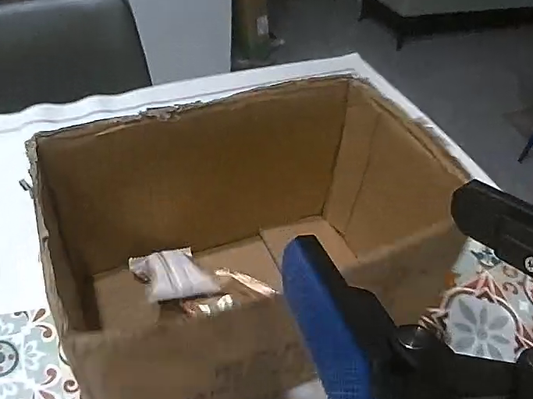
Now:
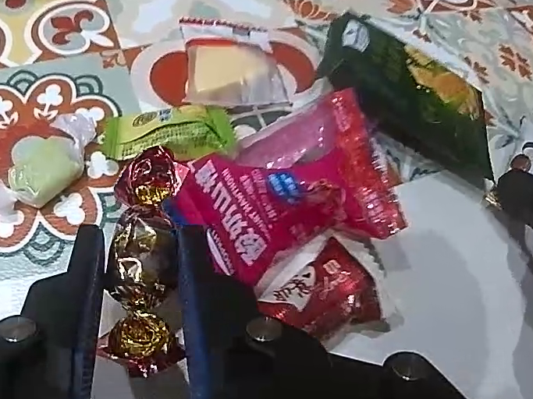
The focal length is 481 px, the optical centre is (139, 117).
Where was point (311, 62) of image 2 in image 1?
out of view
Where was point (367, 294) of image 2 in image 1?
out of view
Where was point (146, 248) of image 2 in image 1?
out of view
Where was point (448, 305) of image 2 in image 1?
out of view
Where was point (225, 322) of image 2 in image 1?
on the gripper
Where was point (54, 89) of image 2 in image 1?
out of view
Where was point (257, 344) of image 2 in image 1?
on the gripper
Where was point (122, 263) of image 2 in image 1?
out of view
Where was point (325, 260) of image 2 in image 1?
out of view
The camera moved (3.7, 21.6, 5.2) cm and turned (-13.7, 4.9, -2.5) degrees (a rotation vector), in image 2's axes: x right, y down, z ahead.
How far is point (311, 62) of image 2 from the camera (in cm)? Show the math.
In image 1: out of view, so can't triangulate
Estimated depth ≈ 21.4 cm
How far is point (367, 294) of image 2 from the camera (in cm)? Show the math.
In image 1: out of view, so can't triangulate
Estimated depth ≈ 12.5 cm
